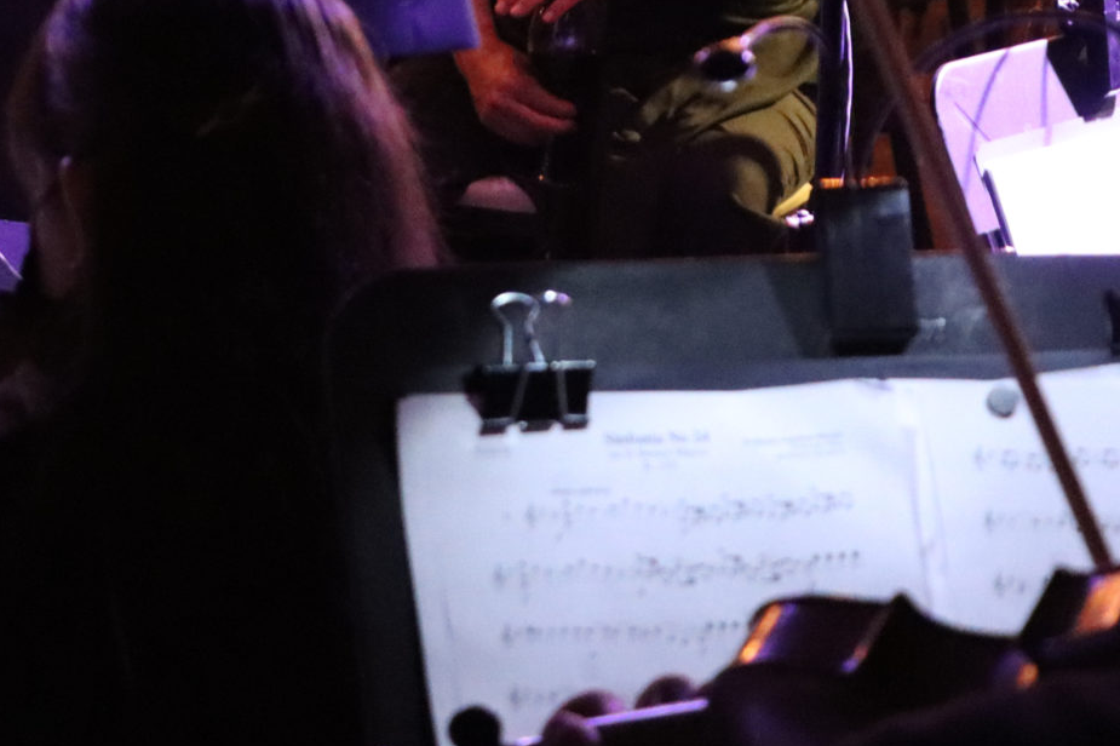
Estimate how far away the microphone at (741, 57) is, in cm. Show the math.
Opposite edges: (702, 79), (809, 18)
Real size across the line of sight: about 5.9 cm
Size in pixels = sqrt((809 - 702)^2 + (79 - 18)^2) = 123 px
Focal length: about 6710 px
Distance from the camera = focal length * real size / size in pixels = 6710 * 5.9 / 123 = 321.9 cm
